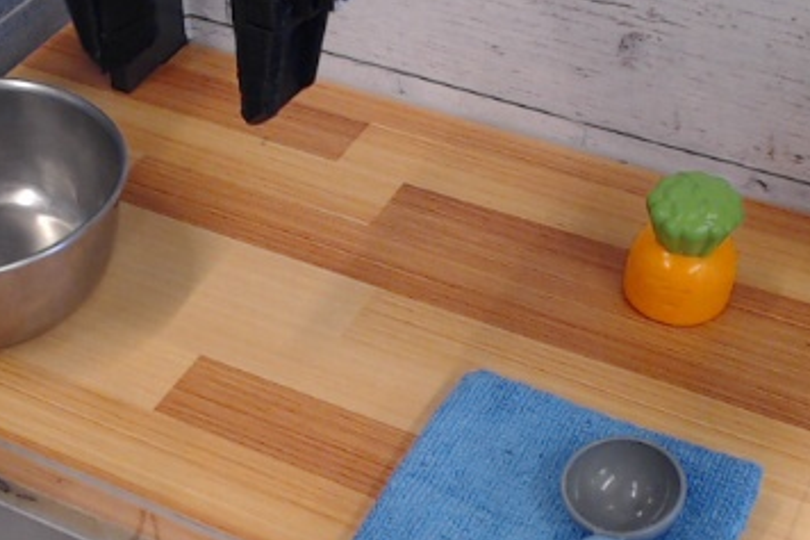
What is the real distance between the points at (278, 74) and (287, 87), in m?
0.019
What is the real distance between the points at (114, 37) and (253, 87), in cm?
5.6
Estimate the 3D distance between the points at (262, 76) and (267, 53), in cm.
0.8
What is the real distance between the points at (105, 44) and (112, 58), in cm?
0.6
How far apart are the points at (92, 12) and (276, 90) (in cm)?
6.2
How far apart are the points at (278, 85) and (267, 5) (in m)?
0.026
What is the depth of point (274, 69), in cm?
37.3
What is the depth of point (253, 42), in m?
0.369
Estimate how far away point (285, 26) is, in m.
0.363
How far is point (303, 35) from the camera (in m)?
0.389
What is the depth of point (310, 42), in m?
0.390
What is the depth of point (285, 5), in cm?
35.9
